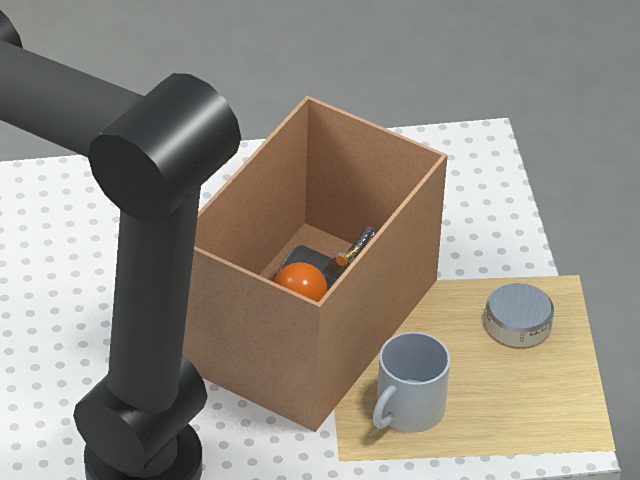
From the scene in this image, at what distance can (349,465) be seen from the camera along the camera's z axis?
266.6 cm

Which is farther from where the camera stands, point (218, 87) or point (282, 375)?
point (218, 87)

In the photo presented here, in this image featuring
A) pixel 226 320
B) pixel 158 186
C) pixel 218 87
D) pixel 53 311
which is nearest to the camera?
pixel 158 186

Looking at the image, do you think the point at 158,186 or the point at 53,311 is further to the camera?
the point at 53,311

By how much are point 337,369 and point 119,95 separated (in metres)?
0.55

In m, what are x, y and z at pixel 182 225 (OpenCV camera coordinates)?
(-0.140, -0.015, 2.291)

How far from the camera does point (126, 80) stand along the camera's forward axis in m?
4.16

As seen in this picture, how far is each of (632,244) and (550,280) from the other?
1028 mm

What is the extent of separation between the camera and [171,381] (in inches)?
98.25

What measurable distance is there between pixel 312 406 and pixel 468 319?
0.902 feet

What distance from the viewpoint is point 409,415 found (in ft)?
8.80

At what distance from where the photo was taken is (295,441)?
2690 mm

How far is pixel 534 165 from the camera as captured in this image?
402.1 centimetres

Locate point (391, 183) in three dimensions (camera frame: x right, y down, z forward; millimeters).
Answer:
(89, -71, 2808)

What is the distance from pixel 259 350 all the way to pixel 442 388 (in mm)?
222

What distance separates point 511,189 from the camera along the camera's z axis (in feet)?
9.86

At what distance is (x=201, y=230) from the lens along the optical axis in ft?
8.74
